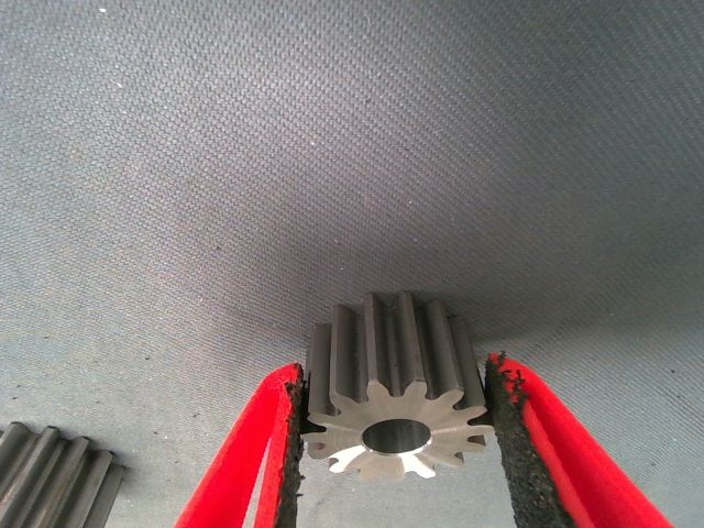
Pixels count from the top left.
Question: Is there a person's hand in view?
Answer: No, there isn't.

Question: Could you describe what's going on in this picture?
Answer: Two red gripper fingers with rough black pads are on either side of a grey metal gear with a round hole through its middle. Part of another ridged, dark grey metal piece shows in the lower left corner. The rest of the view is a plain grey textured surface.

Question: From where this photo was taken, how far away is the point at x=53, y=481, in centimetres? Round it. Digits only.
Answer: 12

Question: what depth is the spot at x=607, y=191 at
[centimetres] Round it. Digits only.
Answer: 8

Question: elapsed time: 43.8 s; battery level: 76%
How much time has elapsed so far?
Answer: 43.8 s

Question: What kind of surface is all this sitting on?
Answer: It is a grey surface with a fine, woven-looking texture.

